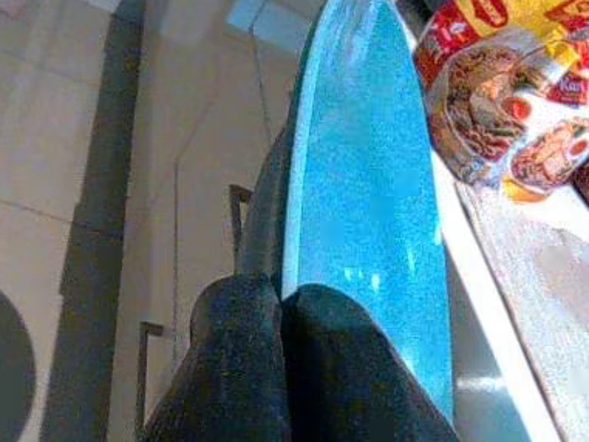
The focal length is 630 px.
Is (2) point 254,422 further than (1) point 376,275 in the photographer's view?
No

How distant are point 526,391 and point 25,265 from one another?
3.041ft

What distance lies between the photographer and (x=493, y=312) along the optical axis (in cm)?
34.9

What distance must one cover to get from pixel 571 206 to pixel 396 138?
355 mm

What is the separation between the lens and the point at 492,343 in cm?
32.6

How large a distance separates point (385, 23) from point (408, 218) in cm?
8.4

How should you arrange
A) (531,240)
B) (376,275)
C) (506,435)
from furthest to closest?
1. (531,240)
2. (506,435)
3. (376,275)

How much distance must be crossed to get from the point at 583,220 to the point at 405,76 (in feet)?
1.200

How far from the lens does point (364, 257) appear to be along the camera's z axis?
240mm

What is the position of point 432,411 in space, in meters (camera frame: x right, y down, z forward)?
(0.015, 0.021, 0.071)

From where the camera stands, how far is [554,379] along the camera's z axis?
0.331 metres

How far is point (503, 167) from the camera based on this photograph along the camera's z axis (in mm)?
442

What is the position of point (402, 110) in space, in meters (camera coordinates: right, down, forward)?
(0.041, -0.042, 0.251)

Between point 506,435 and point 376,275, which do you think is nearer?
point 376,275

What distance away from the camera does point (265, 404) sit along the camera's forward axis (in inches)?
2.57

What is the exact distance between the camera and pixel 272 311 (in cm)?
8.6

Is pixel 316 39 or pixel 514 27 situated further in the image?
pixel 514 27

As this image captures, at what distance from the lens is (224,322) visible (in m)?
0.079

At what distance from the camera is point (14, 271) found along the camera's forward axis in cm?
101.4

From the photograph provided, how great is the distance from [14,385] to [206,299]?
923mm

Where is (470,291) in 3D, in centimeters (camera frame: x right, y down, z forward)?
(9.5, 3.9, 35.3)

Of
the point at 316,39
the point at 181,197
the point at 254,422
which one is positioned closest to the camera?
the point at 254,422

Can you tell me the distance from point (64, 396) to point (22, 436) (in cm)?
9.0
